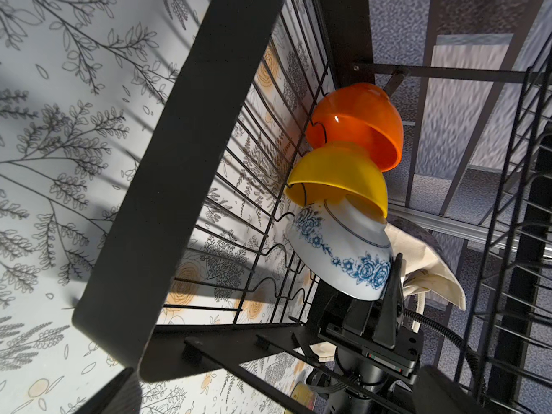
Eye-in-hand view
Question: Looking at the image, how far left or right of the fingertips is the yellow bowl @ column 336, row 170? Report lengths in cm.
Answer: Best guess: 5.6 cm right.

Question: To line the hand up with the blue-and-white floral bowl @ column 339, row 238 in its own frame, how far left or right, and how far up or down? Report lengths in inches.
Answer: You'd move 2.1 in right and 1.2 in down.

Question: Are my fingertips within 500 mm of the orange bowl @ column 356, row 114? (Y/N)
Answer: Y.

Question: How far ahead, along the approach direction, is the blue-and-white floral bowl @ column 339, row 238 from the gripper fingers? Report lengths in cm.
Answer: Still 14.0 cm.

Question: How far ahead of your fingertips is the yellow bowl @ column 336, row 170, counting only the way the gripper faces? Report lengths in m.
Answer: 0.188 m along the approach axis.

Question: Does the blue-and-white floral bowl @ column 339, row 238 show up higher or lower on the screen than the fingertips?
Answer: The blue-and-white floral bowl @ column 339, row 238 is higher in the shot.

